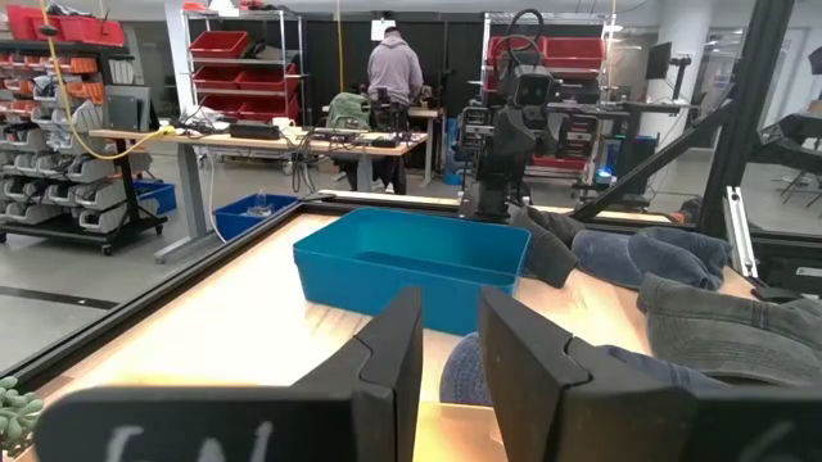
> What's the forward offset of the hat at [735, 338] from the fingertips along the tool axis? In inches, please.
The hat at [735, 338] is 8.6 in ahead.
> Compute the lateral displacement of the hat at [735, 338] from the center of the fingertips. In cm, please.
27.5 cm right to line up with the hat at [735, 338].
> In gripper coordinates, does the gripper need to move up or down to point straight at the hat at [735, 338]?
To aim directly at the hat at [735, 338], the end effector must shift, in its own frame, down.
